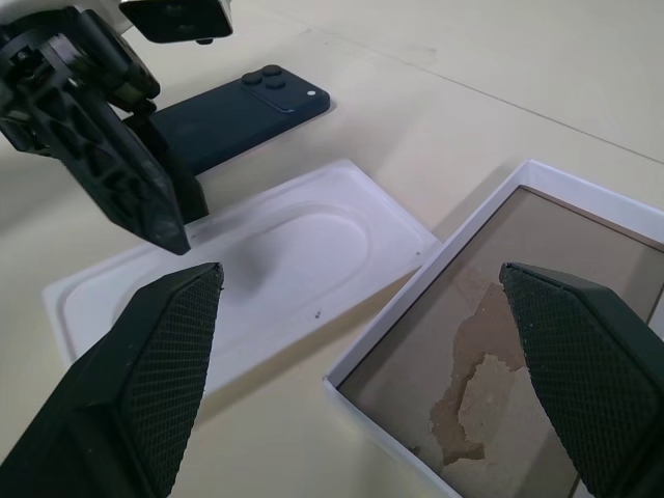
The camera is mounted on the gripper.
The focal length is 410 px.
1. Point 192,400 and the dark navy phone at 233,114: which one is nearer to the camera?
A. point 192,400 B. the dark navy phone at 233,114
A
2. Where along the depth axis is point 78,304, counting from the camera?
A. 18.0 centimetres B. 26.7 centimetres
A
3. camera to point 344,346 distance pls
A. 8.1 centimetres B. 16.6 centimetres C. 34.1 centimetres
B
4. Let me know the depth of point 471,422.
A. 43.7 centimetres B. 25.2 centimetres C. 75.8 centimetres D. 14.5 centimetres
D
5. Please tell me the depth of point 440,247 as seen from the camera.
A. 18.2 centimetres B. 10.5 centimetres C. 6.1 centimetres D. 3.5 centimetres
A
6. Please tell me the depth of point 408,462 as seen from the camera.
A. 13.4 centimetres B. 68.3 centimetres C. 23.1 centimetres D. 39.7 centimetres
A
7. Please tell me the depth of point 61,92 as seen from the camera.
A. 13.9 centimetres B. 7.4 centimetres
A
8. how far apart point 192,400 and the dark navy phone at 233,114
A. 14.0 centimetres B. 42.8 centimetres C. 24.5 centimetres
C
